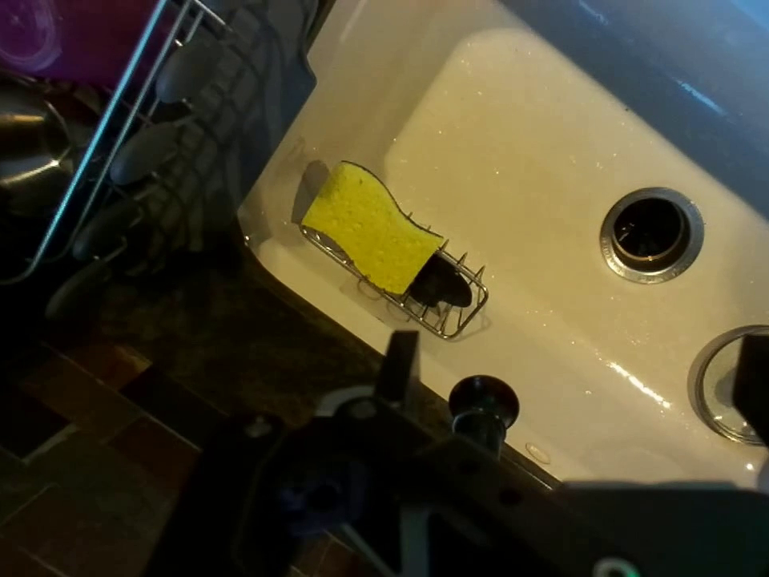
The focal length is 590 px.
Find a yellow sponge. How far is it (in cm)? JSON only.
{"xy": [355, 215], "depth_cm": 53.1}
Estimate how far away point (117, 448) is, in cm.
45.7
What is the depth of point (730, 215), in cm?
65.0
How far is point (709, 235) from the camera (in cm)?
66.2
